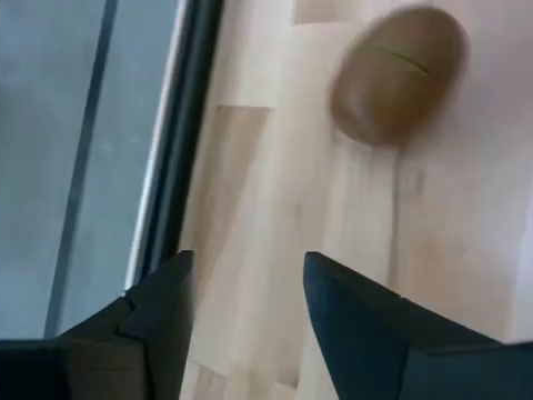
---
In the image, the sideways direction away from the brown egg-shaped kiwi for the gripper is left.
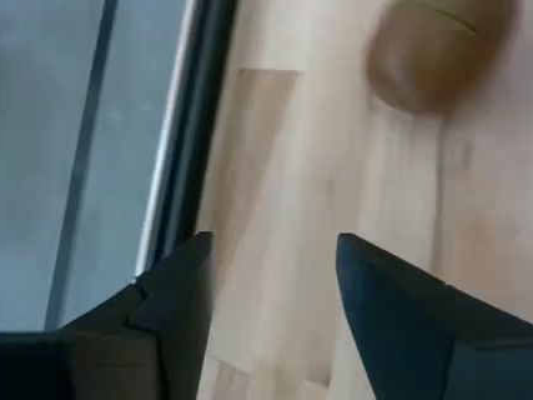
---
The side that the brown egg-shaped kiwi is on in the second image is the right.
